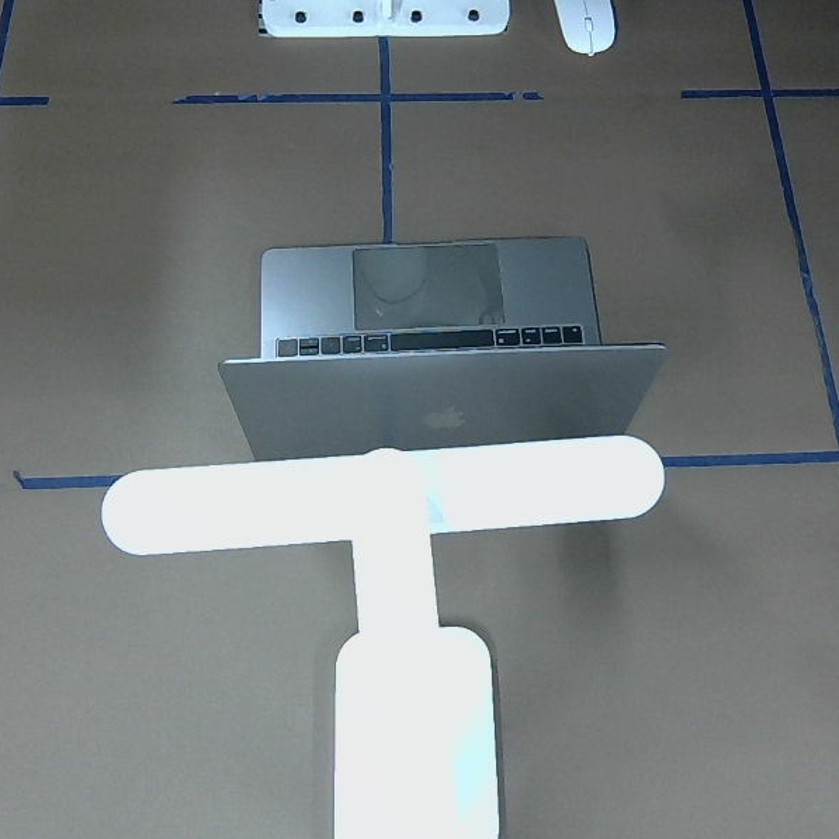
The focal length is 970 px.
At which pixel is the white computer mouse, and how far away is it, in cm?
(583, 2), 102.7 cm
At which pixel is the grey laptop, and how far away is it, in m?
(381, 345), 0.872 m
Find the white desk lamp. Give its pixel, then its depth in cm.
(416, 745), 42.7 cm
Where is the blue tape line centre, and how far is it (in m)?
(387, 158), 0.965 m
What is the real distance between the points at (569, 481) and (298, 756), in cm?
39.5
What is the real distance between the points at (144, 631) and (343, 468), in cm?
39.3
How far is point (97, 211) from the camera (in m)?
0.928
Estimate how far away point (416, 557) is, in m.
0.452
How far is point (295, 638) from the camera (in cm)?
77.7
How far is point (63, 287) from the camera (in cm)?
89.1
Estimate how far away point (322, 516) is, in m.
0.471
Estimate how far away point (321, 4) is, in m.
1.027
